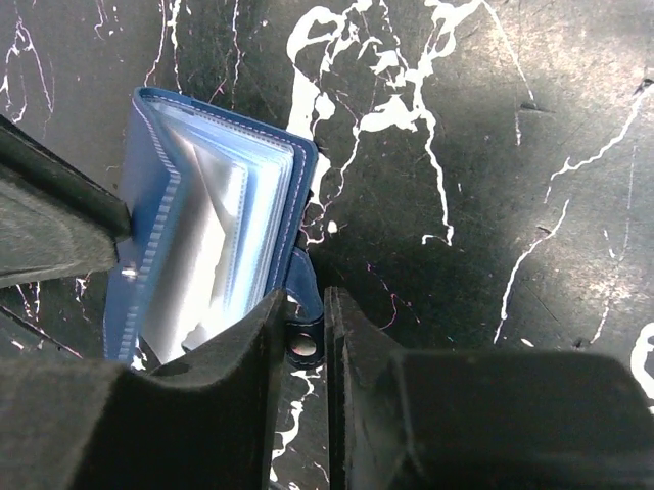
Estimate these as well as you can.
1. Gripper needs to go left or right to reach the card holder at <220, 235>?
Left.
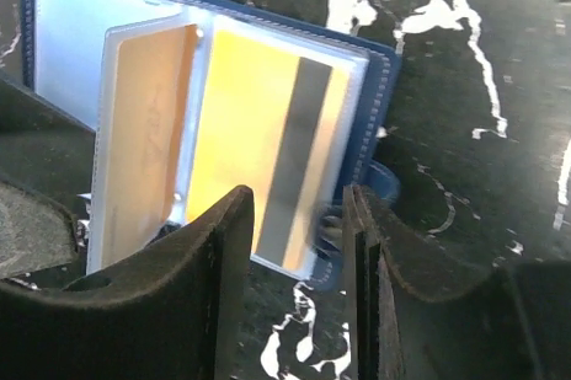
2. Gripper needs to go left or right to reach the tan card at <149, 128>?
Left.
